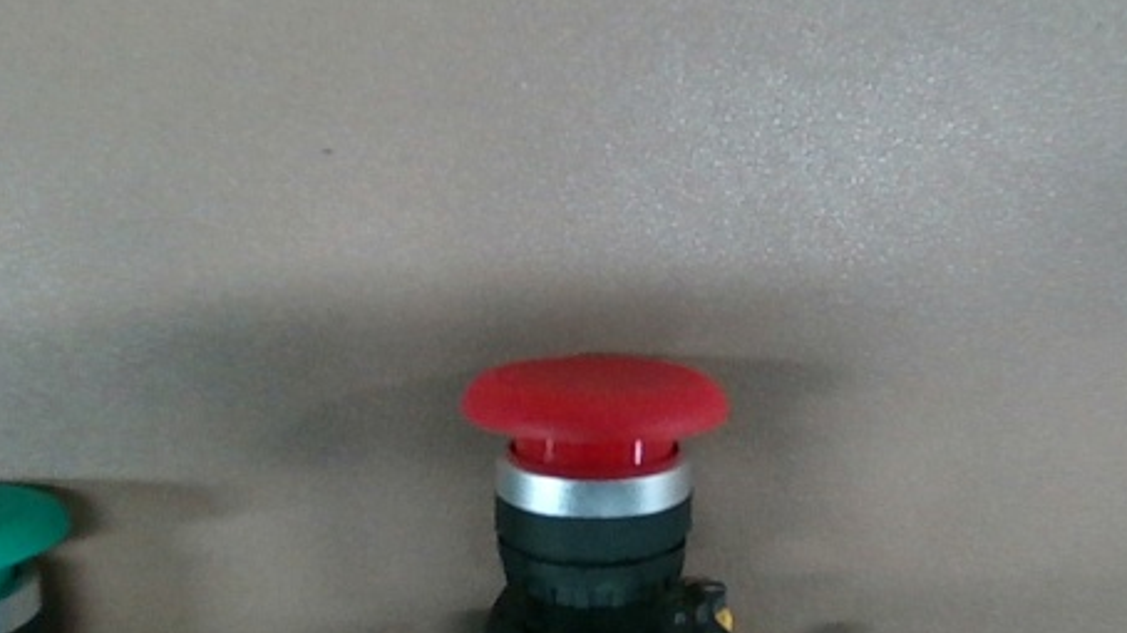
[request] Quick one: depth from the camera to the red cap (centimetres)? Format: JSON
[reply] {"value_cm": 14.1}
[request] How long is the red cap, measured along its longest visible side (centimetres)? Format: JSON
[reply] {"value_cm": 3.9}
